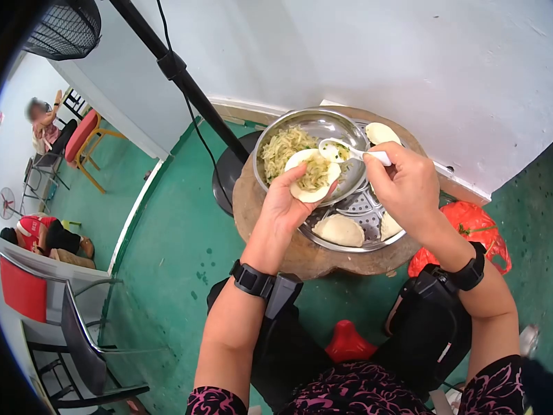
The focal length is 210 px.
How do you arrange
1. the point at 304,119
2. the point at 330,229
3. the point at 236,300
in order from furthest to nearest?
the point at 304,119
the point at 330,229
the point at 236,300

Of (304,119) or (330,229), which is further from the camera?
(304,119)

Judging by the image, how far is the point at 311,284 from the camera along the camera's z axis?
704mm

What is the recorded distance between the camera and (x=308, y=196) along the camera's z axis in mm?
314

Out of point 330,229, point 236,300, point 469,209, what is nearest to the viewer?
point 236,300

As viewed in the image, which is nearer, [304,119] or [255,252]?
[255,252]

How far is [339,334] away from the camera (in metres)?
0.558

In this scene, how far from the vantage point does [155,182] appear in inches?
42.05

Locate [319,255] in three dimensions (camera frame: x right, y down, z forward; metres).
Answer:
(0.077, 0.088, 0.373)

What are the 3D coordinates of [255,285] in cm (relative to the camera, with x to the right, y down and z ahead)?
(-3.1, 10.6, 27.7)

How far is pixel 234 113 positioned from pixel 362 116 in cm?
69.2

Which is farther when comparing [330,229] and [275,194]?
[330,229]

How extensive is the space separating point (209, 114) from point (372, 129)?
416 millimetres

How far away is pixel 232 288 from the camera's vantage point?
283 millimetres

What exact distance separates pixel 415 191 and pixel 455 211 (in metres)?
0.655

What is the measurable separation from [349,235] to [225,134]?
0.475 meters

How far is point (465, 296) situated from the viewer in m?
0.176

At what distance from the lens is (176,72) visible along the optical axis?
0.360 metres

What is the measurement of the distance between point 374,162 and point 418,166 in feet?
0.162

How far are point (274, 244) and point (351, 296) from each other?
516 mm

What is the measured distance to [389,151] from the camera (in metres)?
0.186

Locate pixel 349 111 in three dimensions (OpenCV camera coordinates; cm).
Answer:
(17.0, -23.4, 45.6)

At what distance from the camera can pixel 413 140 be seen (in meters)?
0.392
